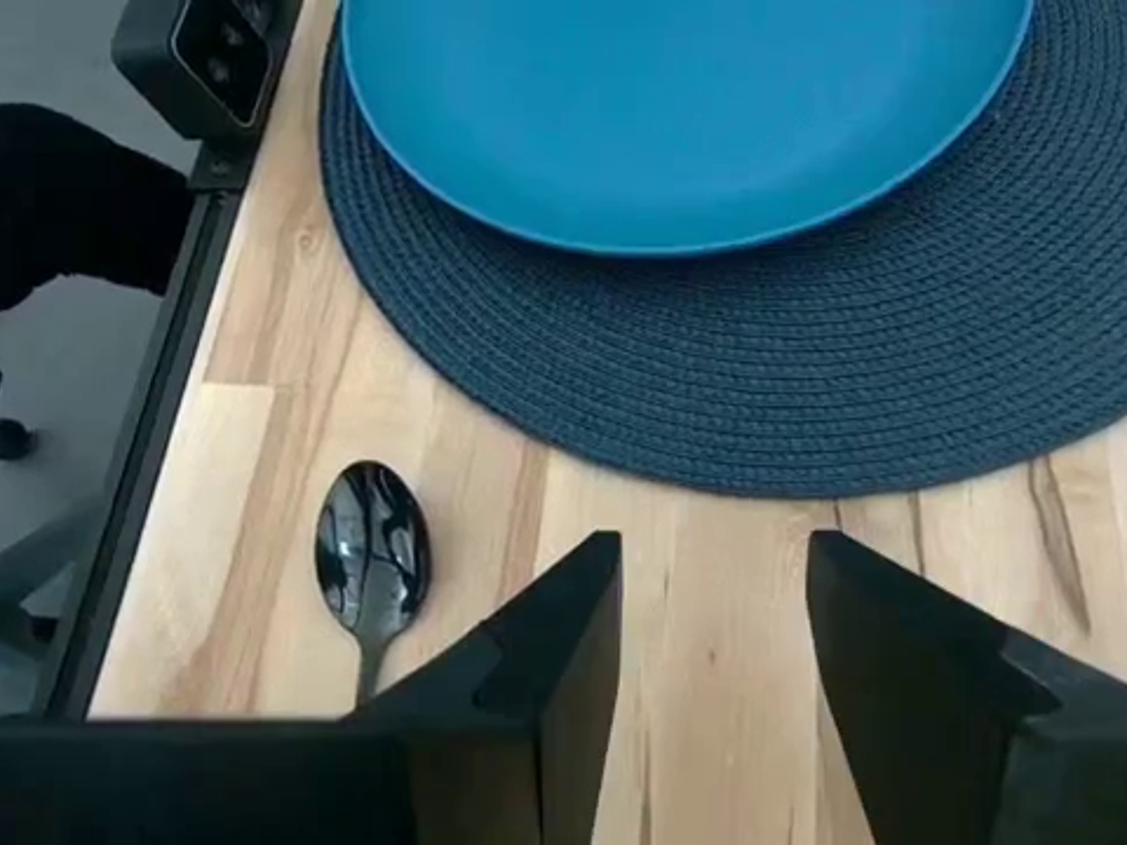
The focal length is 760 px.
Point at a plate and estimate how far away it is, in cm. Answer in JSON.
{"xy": [684, 97], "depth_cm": 29.5}
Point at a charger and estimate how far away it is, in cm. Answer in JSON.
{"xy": [1013, 332], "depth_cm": 24.9}
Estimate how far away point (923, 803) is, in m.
0.072
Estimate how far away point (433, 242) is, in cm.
28.8
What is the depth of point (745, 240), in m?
0.248
